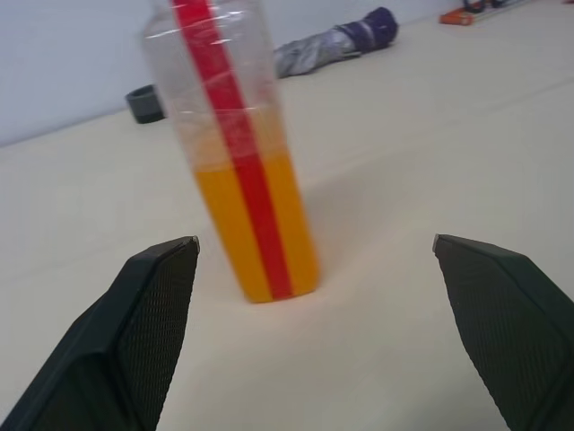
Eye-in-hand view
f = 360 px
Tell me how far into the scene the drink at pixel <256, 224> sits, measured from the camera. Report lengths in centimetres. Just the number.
15.7
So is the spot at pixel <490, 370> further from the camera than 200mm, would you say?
no
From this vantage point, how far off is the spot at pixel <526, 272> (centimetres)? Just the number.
7.1
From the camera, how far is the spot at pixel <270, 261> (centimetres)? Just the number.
16.8
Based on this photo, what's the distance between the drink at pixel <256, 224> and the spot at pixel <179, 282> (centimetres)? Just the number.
7.2
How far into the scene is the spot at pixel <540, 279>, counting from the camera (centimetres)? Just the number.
6.8
